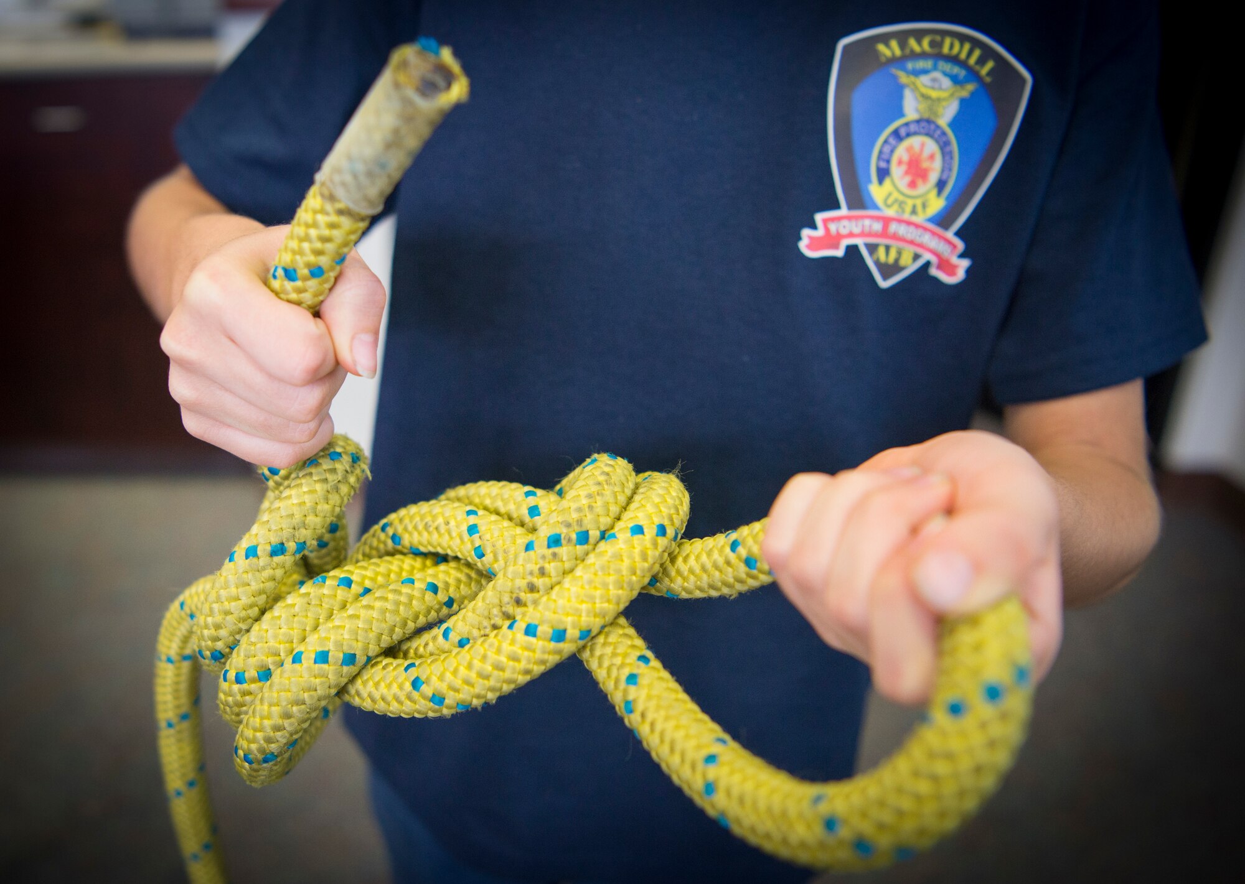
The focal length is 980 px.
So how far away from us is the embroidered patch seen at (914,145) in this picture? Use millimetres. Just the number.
408
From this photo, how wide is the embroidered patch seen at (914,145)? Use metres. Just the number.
0.074
